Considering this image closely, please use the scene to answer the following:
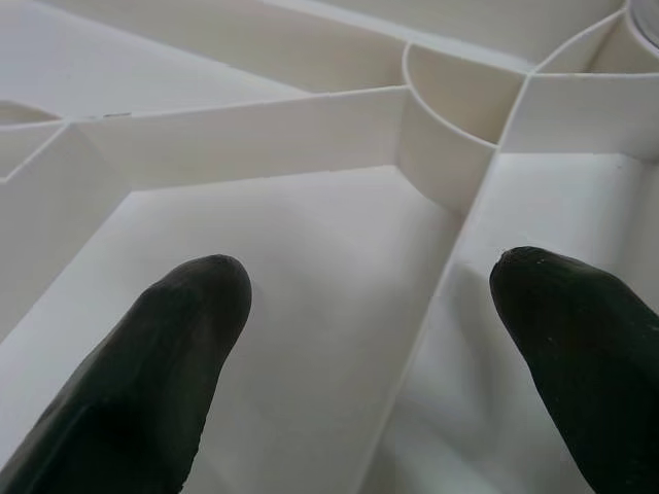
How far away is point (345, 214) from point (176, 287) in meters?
0.07

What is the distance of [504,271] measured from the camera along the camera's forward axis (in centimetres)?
10.9

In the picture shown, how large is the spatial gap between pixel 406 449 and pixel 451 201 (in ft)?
0.23

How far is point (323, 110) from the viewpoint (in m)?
0.13

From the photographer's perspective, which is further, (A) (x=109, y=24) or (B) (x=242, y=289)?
(A) (x=109, y=24)

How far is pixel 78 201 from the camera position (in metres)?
0.13

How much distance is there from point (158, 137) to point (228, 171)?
0.078 feet

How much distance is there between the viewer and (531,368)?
0.307ft

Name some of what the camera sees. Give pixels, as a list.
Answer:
- rib (420,341)

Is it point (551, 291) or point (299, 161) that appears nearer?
point (551, 291)

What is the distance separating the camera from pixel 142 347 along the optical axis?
60mm

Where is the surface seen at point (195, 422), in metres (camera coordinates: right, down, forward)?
(-0.023, 0.030, 0.071)

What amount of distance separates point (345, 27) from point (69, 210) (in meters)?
0.11

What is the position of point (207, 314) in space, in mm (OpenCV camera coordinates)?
(-22, 12, 74)

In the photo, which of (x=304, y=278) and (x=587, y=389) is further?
(x=304, y=278)

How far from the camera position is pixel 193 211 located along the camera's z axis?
136mm

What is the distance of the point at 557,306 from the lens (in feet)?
0.26

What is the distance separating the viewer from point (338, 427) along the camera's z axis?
93 mm
